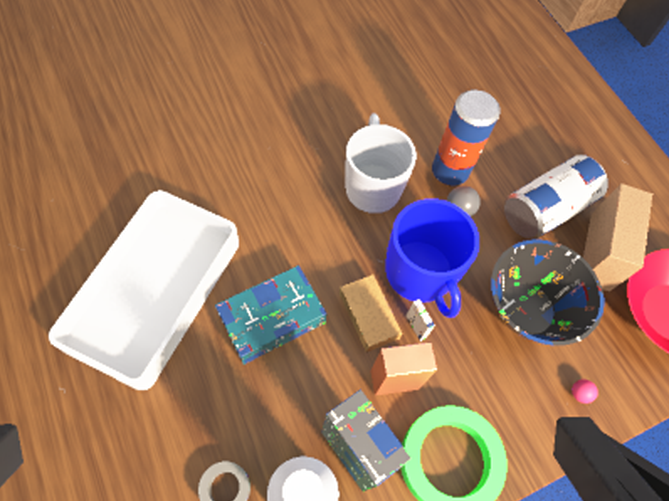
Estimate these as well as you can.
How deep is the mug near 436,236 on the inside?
0.09 metres
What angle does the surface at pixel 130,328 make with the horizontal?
0 deg
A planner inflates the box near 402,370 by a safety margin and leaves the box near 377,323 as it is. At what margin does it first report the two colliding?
0.02 metres
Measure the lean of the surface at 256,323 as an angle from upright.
90 deg
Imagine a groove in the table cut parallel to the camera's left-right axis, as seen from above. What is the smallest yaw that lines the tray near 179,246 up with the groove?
65 deg
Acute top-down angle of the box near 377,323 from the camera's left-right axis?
67 deg
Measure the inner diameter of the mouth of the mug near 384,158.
0.08 metres
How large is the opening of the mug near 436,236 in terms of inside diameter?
0.09 metres
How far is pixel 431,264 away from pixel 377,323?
0.12 metres
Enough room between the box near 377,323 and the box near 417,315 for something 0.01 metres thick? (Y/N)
Y
